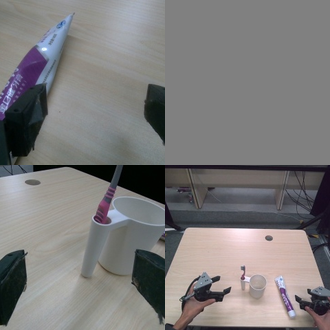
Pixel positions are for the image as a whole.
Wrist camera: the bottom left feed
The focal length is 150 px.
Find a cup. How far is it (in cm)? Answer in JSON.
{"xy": [135, 234], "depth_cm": 17.6}
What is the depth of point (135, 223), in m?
0.17
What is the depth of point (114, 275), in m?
0.23
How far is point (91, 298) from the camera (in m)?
0.20
